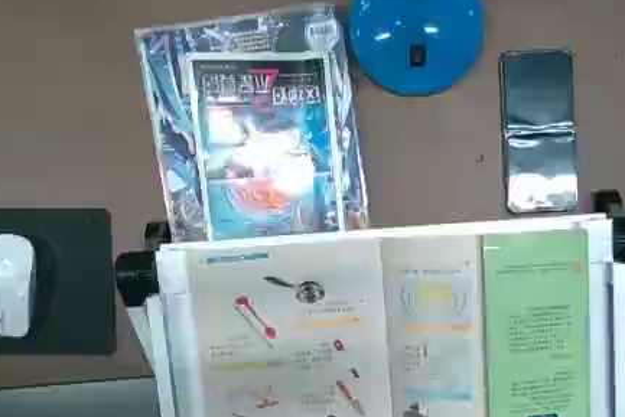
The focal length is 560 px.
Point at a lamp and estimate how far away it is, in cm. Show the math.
Position in the image: (416, 23)
Edges: (350, 10), (484, 10)
Apparent size = 484 - 350 = 134 px
Physical size ≈ 13.7 cm
Depth = focal length × physical size / apparent size = 560 × 13.7 / 134 = 57.3 cm
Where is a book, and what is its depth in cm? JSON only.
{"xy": [436, 357], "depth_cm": 45.6}
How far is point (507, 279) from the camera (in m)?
0.43
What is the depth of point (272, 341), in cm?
48.7
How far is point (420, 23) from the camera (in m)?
0.57
